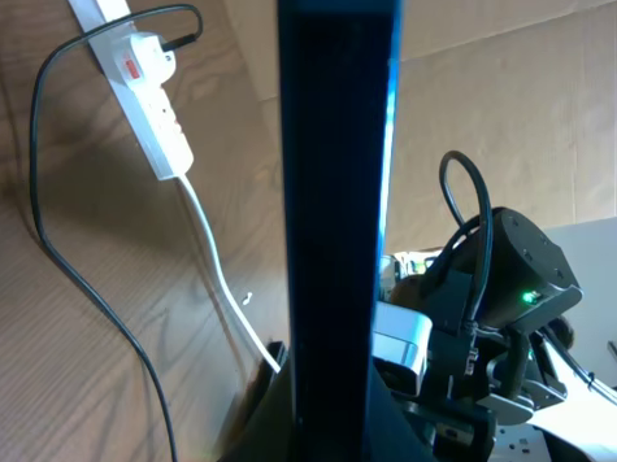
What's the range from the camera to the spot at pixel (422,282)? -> Depth: 25.4 cm.
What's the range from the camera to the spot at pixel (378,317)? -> Depth: 16.7 cm.
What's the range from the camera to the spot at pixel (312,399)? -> Depth: 6.4 cm.
